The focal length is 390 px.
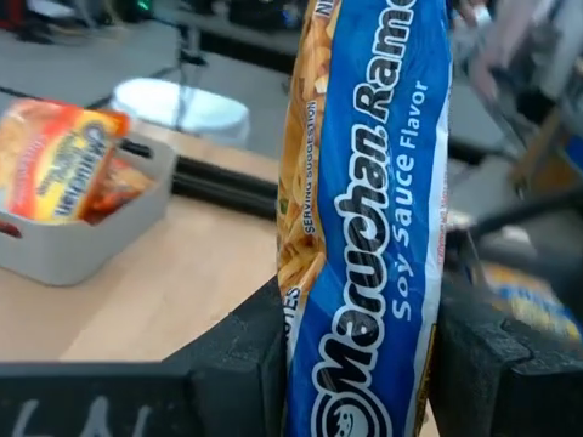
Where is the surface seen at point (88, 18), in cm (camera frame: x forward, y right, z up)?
(372.8, -185.4, 182.8)

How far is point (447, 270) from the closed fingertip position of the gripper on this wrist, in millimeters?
470

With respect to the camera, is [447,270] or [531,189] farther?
[531,189]

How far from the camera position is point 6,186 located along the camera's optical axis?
361 millimetres

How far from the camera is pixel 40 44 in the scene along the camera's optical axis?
319.2cm

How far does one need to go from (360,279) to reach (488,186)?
3.19 m

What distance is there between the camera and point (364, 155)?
7.9 cm

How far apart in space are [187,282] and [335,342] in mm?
366

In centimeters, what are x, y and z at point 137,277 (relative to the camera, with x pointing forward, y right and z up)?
(40.8, -15.4, -6.0)

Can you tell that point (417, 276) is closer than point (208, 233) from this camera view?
Yes

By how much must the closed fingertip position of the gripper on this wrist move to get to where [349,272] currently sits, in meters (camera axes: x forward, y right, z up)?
(-0.033, -0.007, 0.010)

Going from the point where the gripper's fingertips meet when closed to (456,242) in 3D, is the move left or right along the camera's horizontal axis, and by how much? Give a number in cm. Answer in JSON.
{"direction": "right", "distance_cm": 20.3}

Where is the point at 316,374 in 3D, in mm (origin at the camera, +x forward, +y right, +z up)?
(72, 5, -29)

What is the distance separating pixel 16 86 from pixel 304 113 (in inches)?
121.30

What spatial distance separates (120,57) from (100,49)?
0.695ft

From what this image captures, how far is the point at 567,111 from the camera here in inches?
101.95

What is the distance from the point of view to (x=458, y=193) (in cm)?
265.7

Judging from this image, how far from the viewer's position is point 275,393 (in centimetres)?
7.1

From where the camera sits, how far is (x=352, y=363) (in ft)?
0.23

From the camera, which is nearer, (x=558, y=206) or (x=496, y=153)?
(x=558, y=206)

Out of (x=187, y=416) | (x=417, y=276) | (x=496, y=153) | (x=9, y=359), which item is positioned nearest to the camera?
(x=187, y=416)

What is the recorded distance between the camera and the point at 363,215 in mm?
77

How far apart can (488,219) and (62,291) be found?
48.9 cm

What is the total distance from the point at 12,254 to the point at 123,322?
11.4 cm

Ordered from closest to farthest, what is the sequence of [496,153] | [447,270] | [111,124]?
[111,124] < [447,270] < [496,153]

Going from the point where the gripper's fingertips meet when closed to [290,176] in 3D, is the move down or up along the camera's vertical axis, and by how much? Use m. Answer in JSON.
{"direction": "up", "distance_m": 0.030}

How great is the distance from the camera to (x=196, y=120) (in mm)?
1232
